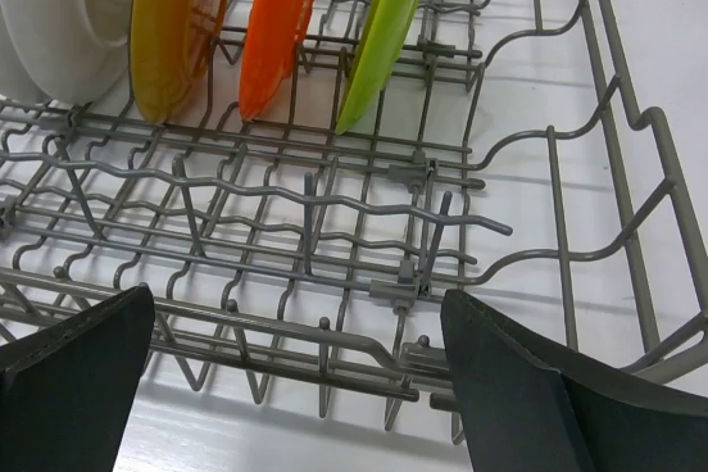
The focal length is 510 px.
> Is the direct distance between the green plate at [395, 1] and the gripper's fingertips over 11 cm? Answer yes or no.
yes
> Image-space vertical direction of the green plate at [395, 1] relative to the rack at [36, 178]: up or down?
up
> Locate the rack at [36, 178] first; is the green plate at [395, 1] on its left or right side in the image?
right
